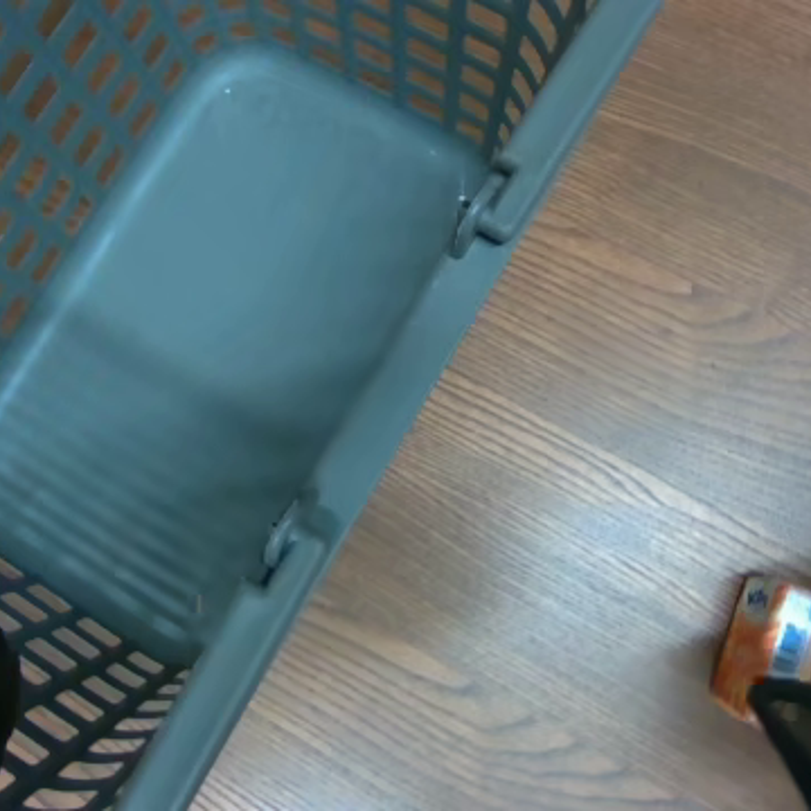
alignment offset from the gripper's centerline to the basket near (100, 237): left by 20 cm; down by 4 cm
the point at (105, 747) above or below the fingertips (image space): below
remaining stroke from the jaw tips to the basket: 40 cm
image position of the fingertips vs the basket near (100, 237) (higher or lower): lower
